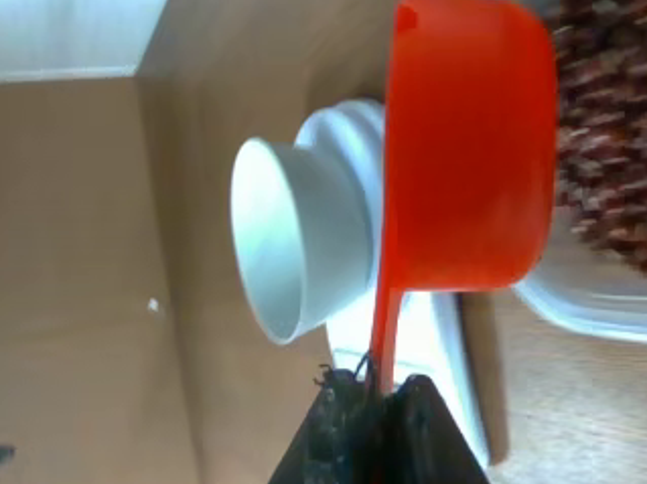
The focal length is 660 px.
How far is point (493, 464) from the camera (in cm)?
36.0
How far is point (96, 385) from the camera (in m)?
1.06
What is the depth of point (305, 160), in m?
0.36
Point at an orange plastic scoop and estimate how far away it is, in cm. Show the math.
Position in the image: (471, 63)
Edges: (384, 191), (552, 202)
Size in the image = √((552 − 384)² + (202 − 191)²) = 168 px
Real size ≈ 2.6 cm
Depth = focal length × real size / size in the image = 660 × 2.6 / 168 = 10.2 cm
